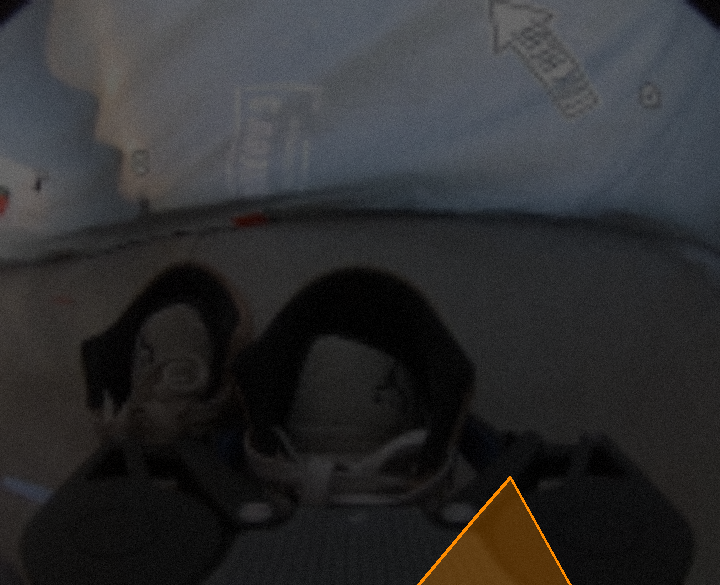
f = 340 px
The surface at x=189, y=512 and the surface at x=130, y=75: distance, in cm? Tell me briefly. About 35 centimetres apart.
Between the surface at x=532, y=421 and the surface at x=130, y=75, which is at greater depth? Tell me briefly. The surface at x=130, y=75 is farther.
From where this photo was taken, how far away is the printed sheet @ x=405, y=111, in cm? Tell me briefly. Roughly 26 centimetres.
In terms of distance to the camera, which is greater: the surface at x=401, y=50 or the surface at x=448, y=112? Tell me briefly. The surface at x=448, y=112 is the more distant one.
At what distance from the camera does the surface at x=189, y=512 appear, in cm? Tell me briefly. Close to 5 centimetres.
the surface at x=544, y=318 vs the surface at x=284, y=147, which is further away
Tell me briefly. the surface at x=284, y=147
